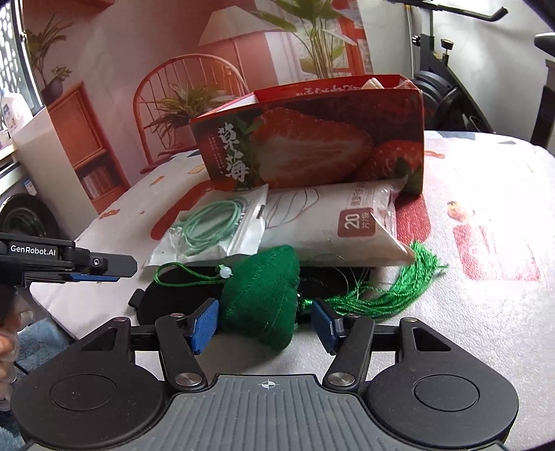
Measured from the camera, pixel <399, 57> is 100 cm away.
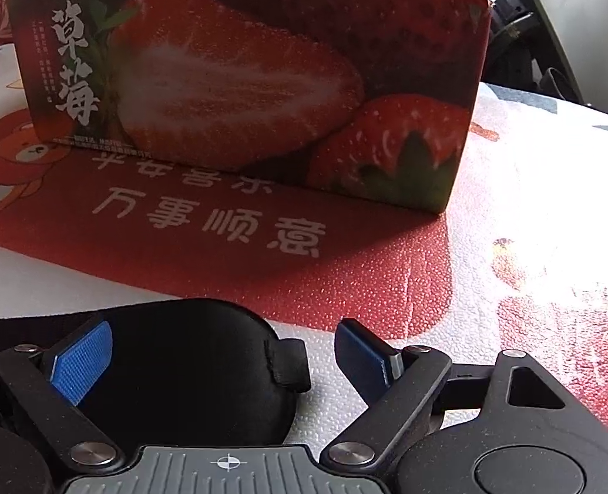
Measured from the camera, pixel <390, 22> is 19 cm away.
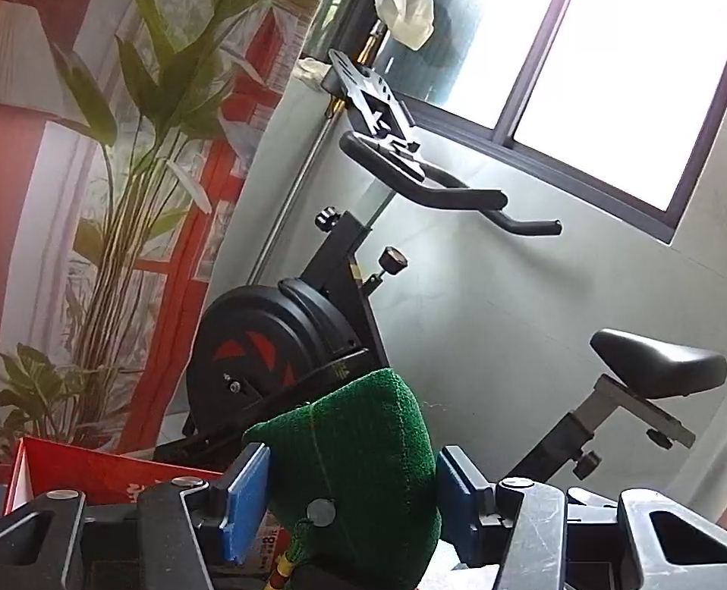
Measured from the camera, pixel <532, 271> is 123 cm away.
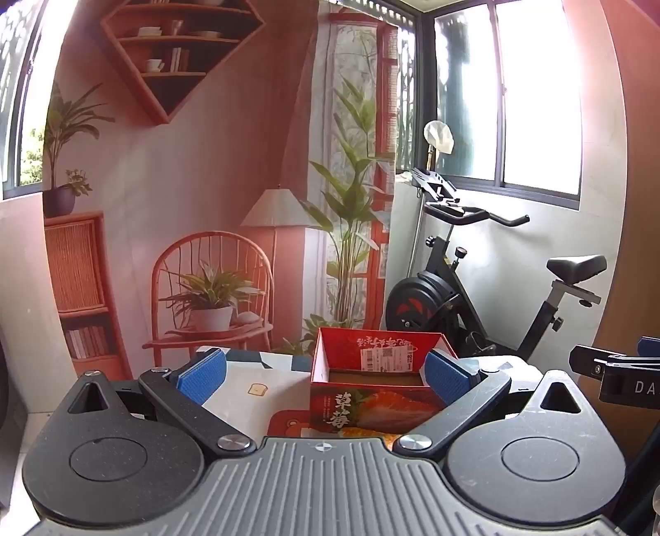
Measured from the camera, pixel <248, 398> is 65 cm away.
